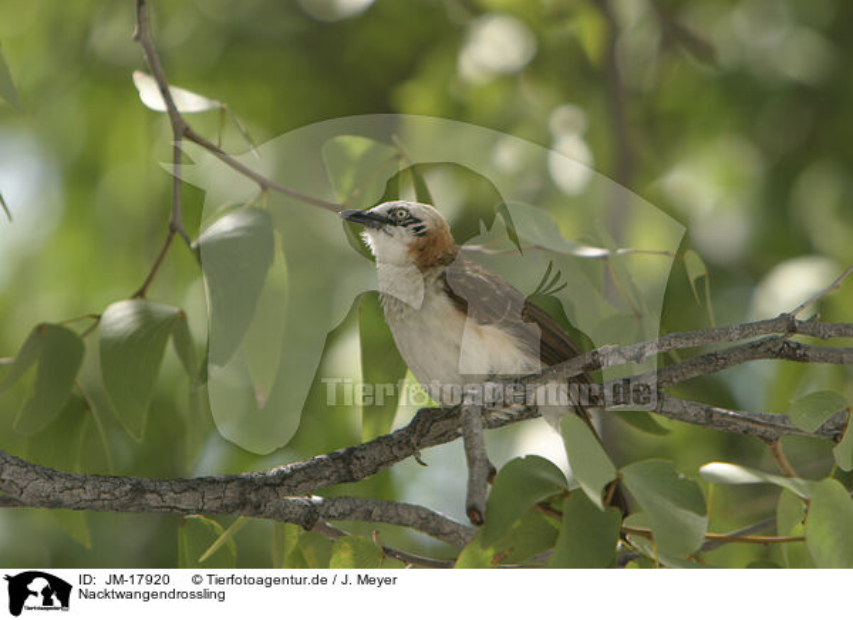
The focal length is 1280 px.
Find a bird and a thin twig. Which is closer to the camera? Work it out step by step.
Bird: pixel (457, 309), depth ≈ 81.8 cm
Thin twig: pixel (725, 536), depth ≈ 62.6 cm
Compare the depths: 62.6 < 81.8
Closer: thin twig
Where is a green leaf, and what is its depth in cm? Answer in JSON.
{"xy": [235, 275], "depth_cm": 68.3}
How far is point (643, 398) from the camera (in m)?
0.68
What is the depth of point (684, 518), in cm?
57.6
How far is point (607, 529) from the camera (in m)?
0.59
